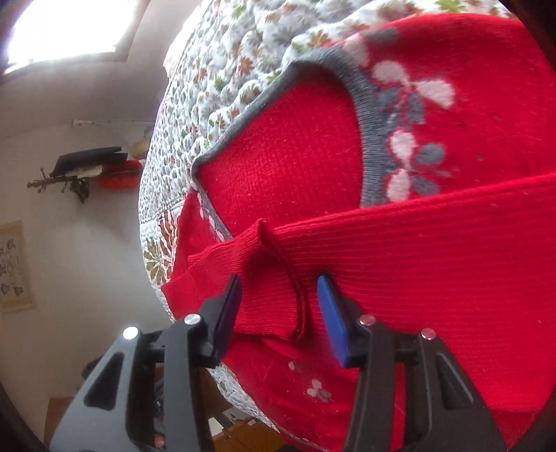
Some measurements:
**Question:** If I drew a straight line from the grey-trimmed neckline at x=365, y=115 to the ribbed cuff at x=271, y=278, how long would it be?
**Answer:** 0.112 m

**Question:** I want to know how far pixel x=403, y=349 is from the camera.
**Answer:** 0.061 m

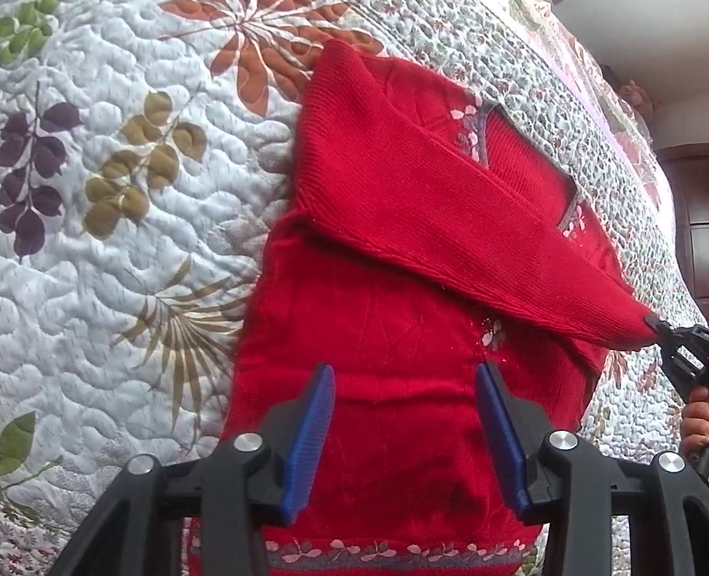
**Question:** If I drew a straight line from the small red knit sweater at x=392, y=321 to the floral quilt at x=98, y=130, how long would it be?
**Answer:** 0.243 m

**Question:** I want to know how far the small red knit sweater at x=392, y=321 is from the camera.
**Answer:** 0.280 m

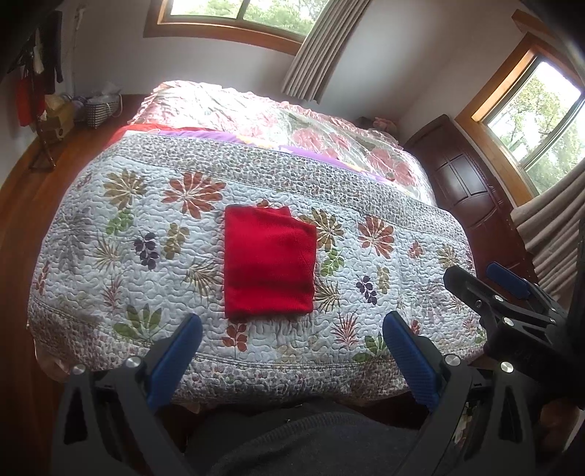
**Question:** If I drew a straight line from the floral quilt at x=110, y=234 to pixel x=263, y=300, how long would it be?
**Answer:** 0.407 m

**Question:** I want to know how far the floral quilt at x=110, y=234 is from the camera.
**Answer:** 0.398 m

